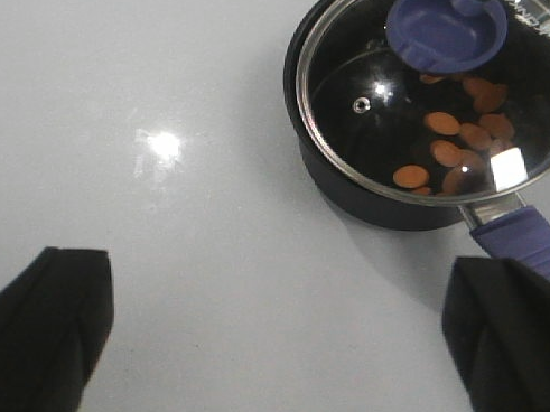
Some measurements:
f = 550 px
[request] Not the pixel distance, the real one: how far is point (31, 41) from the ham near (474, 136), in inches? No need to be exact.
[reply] 15 in
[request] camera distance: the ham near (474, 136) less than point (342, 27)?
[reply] yes
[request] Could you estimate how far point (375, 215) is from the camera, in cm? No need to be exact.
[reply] 37 cm
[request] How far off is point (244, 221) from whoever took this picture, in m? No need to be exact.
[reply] 0.41 m
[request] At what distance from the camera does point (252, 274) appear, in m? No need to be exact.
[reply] 0.40 m
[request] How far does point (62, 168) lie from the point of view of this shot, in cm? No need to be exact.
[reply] 44 cm
